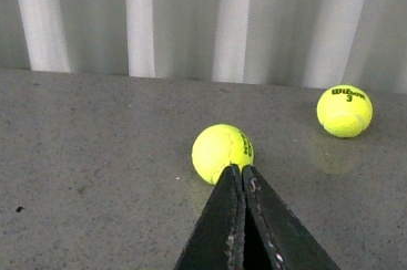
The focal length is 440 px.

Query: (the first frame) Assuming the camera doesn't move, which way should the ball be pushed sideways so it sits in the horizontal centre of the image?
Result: Left.
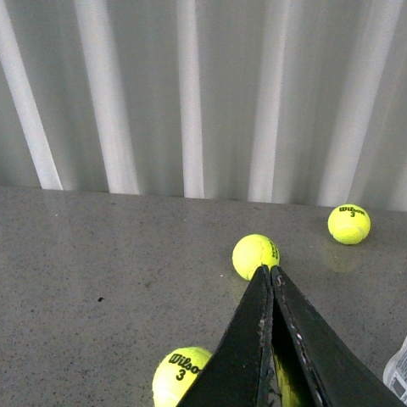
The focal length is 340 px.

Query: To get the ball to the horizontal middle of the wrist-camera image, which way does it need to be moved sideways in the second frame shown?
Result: Left.
